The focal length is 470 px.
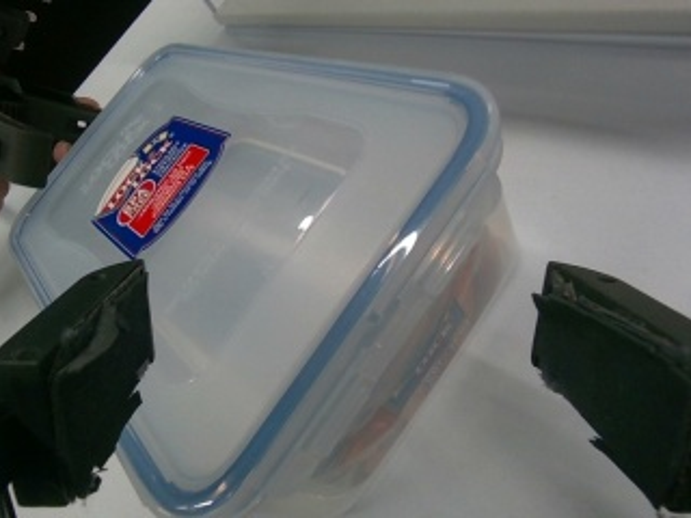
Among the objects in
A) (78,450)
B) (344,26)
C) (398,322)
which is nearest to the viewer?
(78,450)

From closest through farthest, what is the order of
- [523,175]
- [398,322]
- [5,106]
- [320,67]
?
[398,322]
[320,67]
[523,175]
[5,106]

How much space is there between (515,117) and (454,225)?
4.03 inches

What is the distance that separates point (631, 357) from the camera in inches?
2.87

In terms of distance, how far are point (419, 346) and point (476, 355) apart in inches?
0.75

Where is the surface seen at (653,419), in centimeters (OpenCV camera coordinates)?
(4.3, 2.3, 7.0)

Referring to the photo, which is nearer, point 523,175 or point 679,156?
point 679,156

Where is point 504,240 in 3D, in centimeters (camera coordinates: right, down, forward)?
(5.5, -0.7, 17.1)

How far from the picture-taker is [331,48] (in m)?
0.276

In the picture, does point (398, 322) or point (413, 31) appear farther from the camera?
point (413, 31)

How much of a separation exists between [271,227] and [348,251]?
2.5cm

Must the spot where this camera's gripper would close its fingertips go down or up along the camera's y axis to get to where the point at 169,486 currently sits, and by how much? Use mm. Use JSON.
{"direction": "down", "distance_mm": 44}

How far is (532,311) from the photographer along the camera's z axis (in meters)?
0.156

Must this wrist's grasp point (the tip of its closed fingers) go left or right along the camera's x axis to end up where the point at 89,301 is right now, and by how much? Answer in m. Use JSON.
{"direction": "left", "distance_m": 0.039}

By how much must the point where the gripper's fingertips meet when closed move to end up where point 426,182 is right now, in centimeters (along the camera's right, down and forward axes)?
(2.1, -2.4, 0.0)

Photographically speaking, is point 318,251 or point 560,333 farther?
point 318,251

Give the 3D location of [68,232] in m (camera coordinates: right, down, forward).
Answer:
(-0.109, -0.011, 0.175)

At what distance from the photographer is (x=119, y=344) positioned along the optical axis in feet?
0.244

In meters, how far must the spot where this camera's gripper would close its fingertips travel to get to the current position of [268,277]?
0.018

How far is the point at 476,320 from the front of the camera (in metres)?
0.162

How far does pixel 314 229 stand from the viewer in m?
0.118

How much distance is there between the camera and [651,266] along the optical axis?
0.148 meters

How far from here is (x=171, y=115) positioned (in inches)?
7.01

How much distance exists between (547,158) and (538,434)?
0.098 meters

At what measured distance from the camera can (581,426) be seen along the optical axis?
13.6cm

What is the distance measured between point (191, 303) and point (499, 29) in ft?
0.593

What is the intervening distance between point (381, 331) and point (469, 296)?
6.8 centimetres
